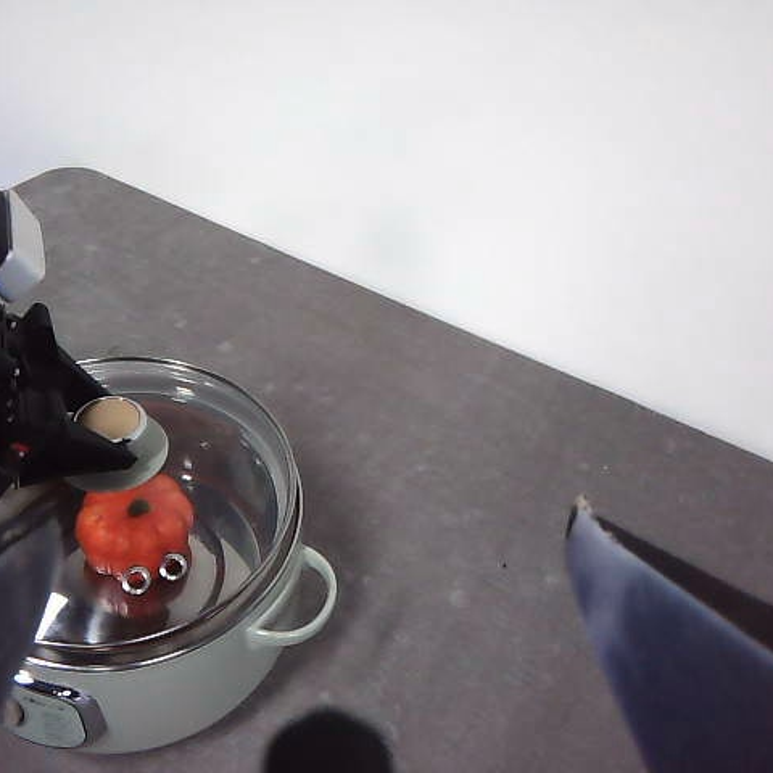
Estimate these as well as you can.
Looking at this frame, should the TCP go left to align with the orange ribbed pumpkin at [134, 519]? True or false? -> true
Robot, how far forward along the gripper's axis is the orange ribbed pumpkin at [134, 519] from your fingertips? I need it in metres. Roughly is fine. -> Looks like 0.32 m.
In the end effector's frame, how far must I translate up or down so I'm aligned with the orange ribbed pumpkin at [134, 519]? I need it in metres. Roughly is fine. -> Move the gripper 0.20 m down.
